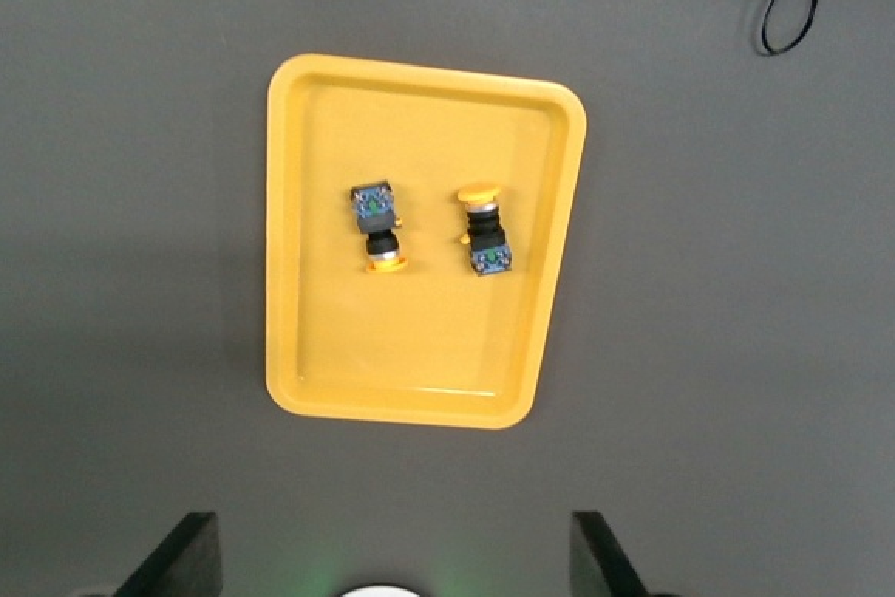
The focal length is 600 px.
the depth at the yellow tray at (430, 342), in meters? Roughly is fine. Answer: About 0.61 m from the camera.
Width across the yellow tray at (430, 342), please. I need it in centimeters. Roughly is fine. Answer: Something like 27 cm.
